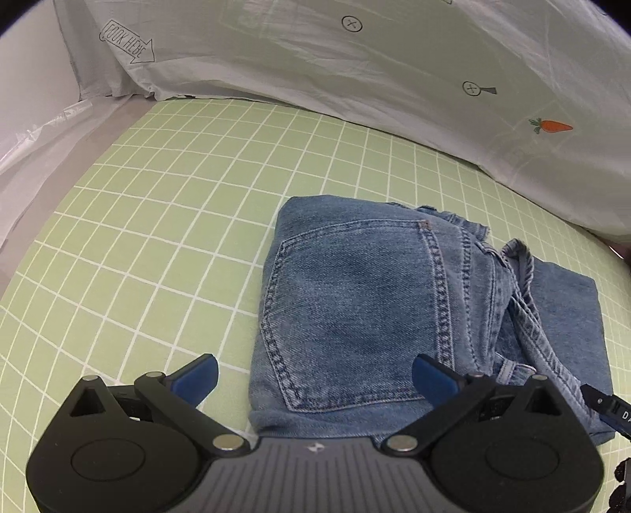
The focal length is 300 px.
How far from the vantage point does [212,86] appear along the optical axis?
1.337 feet

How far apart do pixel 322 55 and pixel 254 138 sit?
173 millimetres

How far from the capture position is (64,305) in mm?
212

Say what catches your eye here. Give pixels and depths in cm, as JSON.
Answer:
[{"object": "folded jeans", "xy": [354, 300], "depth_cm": 20.4}, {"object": "draped white sheet", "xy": [354, 71], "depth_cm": 35.8}, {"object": "green grid mat", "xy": [158, 237], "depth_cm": 26.7}]

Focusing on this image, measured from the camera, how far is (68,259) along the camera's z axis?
9.32 inches

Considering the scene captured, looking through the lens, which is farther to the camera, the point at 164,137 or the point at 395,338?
the point at 164,137

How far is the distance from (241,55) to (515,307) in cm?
53.4

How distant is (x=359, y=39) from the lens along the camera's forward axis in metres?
0.31

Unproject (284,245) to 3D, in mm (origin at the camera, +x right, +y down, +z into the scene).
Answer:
(-24, -30, 228)

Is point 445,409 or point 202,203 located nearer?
point 445,409

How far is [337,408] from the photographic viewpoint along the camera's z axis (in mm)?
180

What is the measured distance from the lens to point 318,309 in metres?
0.20

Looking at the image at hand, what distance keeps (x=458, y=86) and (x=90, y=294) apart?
539mm

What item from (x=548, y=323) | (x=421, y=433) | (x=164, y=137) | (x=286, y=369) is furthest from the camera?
(x=164, y=137)

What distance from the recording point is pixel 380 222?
222mm

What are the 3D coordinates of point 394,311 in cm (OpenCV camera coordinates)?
(5.7, 2.0, 20.3)

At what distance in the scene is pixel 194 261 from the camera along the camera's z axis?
259mm

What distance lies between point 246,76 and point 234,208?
0.953ft
